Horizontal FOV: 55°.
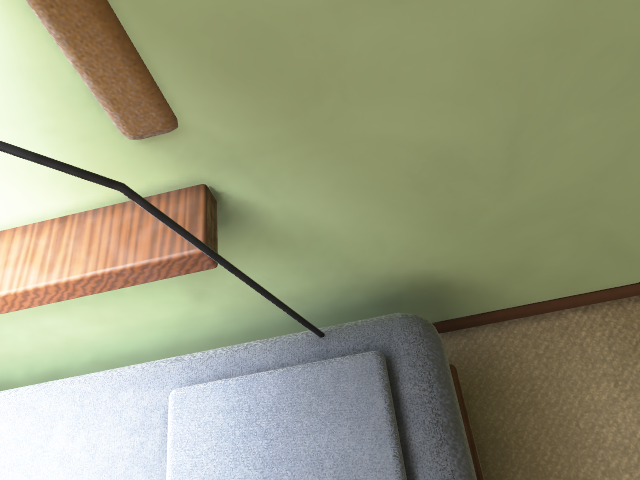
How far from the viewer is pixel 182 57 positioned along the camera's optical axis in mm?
1073

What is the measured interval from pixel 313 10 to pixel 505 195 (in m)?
0.74

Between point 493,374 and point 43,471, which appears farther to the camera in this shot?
point 493,374

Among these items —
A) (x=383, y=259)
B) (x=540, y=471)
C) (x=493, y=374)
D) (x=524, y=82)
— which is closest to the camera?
(x=524, y=82)

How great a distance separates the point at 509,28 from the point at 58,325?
1476 millimetres

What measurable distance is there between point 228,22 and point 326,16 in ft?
0.55

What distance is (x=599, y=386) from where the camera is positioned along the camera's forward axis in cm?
194.0

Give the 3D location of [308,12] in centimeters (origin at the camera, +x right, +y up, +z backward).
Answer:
(-1.9, 38.3, -102.6)

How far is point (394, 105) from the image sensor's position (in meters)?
1.22

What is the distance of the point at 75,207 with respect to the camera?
1.38 m

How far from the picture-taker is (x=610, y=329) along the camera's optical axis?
2.03 m

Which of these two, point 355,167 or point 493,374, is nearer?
point 355,167

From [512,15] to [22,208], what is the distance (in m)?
1.09

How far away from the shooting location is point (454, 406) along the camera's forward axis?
4.735 feet

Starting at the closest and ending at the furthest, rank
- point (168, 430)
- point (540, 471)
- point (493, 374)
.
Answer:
point (168, 430), point (540, 471), point (493, 374)

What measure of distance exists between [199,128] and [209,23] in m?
0.25

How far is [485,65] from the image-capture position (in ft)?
3.82

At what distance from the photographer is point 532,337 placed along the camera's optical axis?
6.796 ft

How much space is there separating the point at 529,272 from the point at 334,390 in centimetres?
79.0

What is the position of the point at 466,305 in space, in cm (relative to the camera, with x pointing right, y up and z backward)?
(48.1, -21.5, -200.2)

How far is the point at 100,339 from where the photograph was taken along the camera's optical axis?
1920mm

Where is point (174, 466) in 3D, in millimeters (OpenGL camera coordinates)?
(-337, -524, -1409)

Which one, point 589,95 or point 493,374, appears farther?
point 493,374
